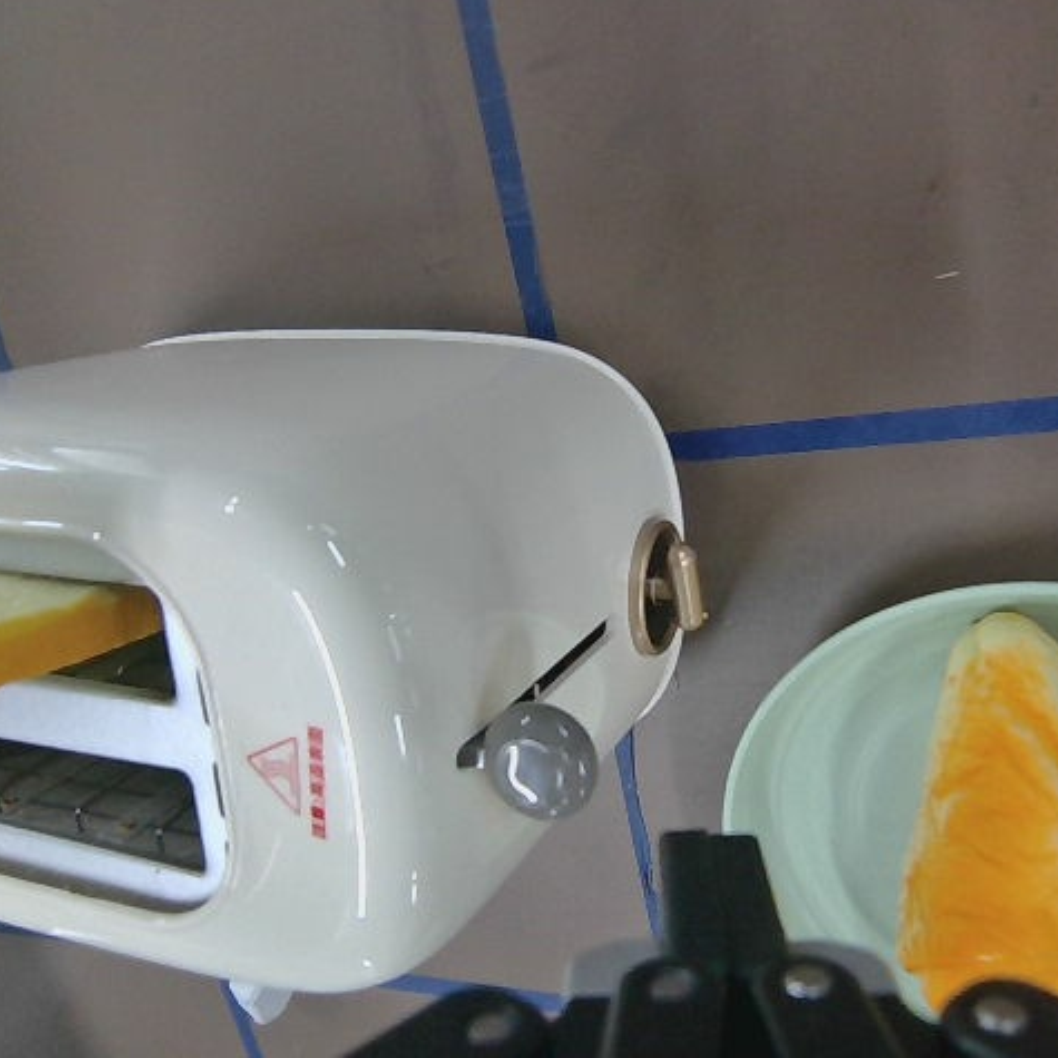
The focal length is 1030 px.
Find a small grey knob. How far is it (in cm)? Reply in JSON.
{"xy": [542, 762], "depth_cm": 19.7}
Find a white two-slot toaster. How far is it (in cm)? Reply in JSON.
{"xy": [402, 540], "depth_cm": 19.7}
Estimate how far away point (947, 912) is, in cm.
30.1
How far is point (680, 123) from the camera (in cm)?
29.4
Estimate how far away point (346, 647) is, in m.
0.188
